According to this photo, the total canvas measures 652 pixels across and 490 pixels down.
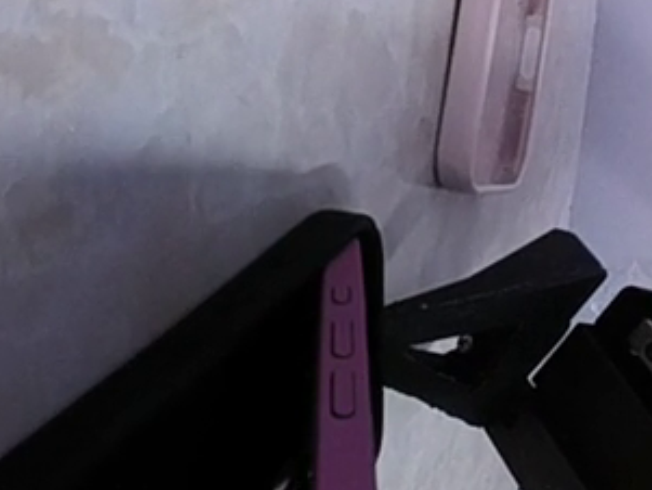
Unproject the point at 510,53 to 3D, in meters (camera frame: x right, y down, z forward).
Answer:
(0.066, -0.069, 0.265)

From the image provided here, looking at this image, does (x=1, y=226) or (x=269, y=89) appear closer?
(x=1, y=226)

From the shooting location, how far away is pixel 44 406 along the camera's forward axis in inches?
3.82

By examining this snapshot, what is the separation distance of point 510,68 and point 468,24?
59 millimetres

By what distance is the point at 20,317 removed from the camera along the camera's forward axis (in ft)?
0.30

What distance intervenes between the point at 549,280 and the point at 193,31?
12.9 cm

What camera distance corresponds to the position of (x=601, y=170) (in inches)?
23.24

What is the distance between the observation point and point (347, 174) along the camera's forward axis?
172mm

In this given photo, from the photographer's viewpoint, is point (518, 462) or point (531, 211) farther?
point (531, 211)

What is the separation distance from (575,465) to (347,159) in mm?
115

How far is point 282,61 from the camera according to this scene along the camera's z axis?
0.14 meters

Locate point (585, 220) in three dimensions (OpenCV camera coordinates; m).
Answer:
(0.214, -0.022, 0.607)

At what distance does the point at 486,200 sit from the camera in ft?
0.96

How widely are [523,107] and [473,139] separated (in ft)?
0.24

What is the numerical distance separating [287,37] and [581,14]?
0.36 metres

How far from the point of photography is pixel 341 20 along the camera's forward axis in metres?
0.15

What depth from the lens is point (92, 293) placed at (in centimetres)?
10.2

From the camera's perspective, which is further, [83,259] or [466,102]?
[466,102]

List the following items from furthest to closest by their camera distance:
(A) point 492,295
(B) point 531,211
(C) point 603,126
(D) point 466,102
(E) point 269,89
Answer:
(C) point 603,126 > (B) point 531,211 > (D) point 466,102 > (A) point 492,295 > (E) point 269,89

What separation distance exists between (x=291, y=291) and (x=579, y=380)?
122 millimetres

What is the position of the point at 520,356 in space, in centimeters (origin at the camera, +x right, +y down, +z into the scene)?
(5.7, 3.2, 21.8)

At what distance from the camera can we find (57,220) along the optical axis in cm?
9.4

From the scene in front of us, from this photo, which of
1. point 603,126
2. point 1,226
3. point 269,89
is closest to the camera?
point 1,226
